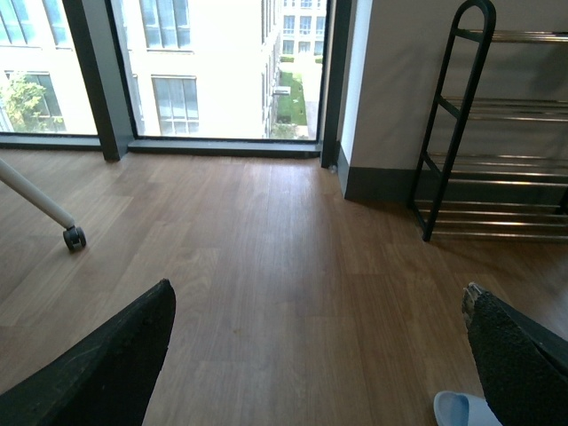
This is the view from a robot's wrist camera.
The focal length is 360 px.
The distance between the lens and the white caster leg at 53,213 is 89.2 cm.
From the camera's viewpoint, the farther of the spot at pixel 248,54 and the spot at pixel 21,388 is the spot at pixel 248,54.
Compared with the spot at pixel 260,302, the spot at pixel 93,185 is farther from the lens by 48.6 cm.
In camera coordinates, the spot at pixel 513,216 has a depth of 106.0 cm.
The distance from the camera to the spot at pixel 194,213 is 107.0 cm.
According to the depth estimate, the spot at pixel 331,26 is 119.5 cm from the camera.
